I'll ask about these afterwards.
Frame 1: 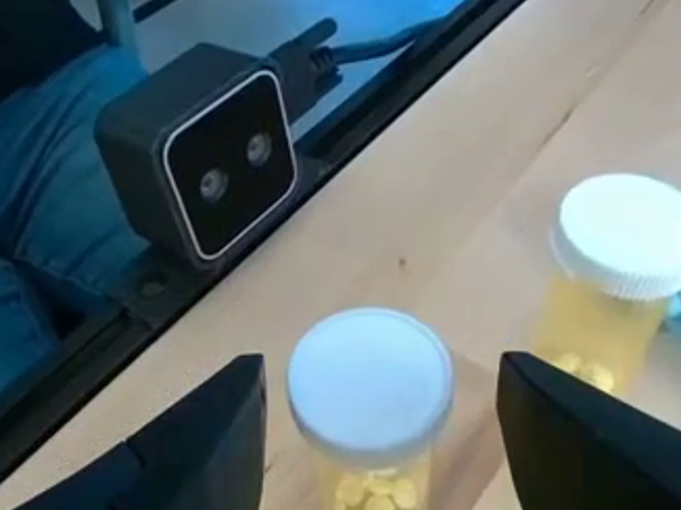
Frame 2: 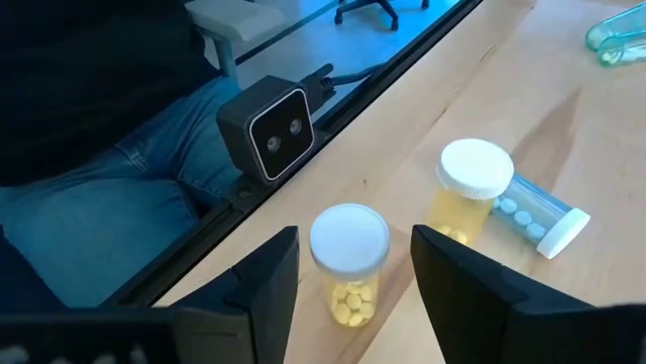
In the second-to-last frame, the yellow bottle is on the right.
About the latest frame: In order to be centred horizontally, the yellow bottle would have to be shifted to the left.
